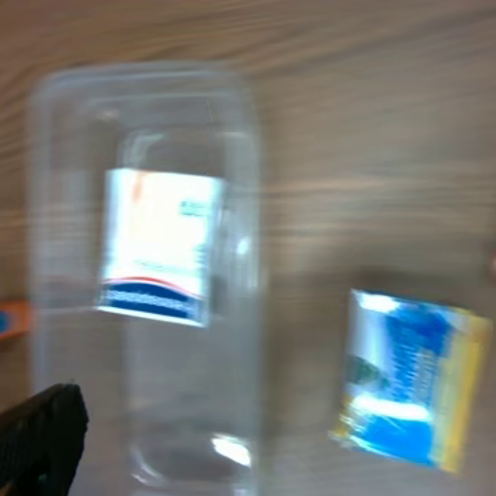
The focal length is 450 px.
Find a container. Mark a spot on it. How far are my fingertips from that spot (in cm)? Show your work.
Where the fingertips would meet: at (290, 410), depth: about 9.5 cm
Container: at (167, 378), depth: about 37.0 cm
Ahead = object depth - fingertip depth = 37.0 - 9.5 = 27.5 cm
Right of the fingertips: about -10.2 cm
Down from the fingertips: about 7.5 cm
Distance = sqrt(ahead^2 + right^2 + down^2) = sqrt(27.5^2 + (-10.2)^2 + 7.5^2) = 30.3 cm
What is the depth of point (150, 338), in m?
0.37
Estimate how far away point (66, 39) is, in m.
0.37
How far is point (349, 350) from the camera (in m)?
0.35
